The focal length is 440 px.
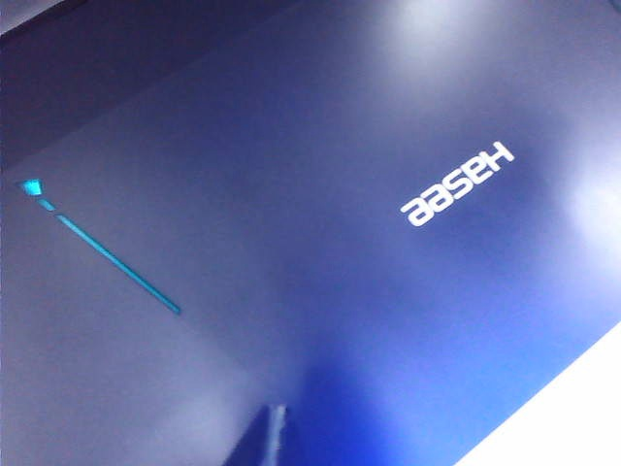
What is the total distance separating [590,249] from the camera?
15.9 centimetres

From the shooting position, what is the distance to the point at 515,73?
18.4 cm

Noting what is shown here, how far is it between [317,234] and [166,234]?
0.056 m

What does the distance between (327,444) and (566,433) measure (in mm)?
76

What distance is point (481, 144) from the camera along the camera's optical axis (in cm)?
17.3

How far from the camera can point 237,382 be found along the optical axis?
0.146 meters

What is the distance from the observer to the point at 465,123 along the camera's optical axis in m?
0.177

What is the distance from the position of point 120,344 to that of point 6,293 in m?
0.047

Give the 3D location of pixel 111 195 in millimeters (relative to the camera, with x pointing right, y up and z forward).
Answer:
(-79, 15, 169)

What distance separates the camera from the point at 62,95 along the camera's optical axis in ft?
0.608

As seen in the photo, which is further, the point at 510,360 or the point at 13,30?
the point at 13,30

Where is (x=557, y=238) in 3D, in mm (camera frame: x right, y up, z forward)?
(86, -1, 160)

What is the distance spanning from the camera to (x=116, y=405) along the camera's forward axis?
0.145 metres

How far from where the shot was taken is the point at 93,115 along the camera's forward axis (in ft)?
0.596

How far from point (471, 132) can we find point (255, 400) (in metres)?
0.128

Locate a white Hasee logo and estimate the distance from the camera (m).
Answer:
[456, 185], 0.168 m
